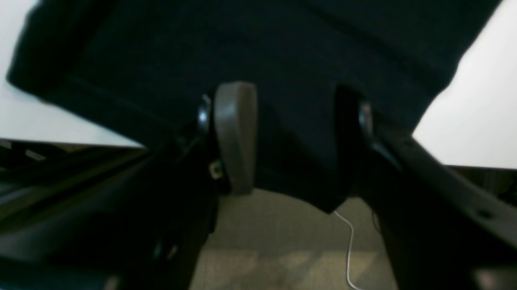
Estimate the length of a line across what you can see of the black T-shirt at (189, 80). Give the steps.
Actual size ≈ 23.0 cm
Edges: (9, 80), (449, 80)
Size in the image = 449 - 9 = 440 px
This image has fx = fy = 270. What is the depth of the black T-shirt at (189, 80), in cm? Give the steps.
Distance = focal length × actual size / size in the image = 270 × 23.0 / 440 = 14.1 cm
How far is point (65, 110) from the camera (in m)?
0.131
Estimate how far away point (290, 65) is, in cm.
14.4
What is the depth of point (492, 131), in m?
0.165
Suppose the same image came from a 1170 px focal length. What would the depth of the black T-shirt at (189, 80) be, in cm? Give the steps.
Distance = focal length × actual size / size in the image = 1170 × 23.0 / 440 = 61.2 cm
